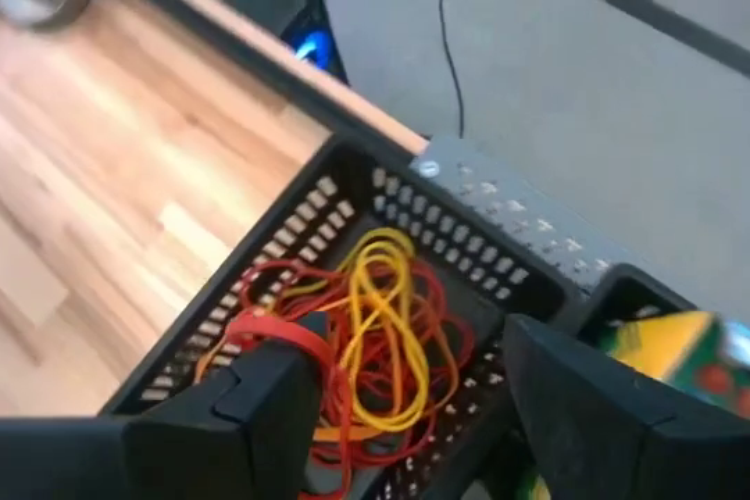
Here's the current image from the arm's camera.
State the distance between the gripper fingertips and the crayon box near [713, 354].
About 67 millimetres
